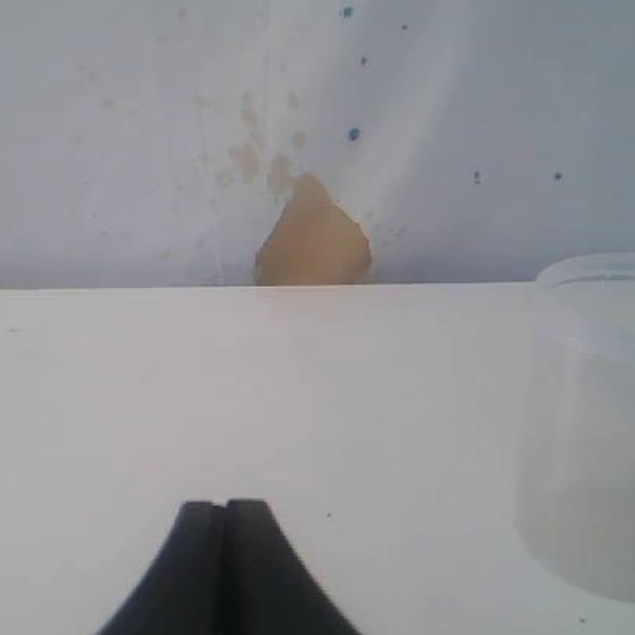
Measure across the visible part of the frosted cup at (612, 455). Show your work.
Actual size ~ 16.6 cm
Edge pixels: (598, 593), (634, 254)
Size in pixels = sqrt((634 - 598)**2 + (593 - 254)**2) = 341 px
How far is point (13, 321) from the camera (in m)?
0.682
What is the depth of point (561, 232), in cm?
72.1
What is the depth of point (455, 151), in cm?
69.3
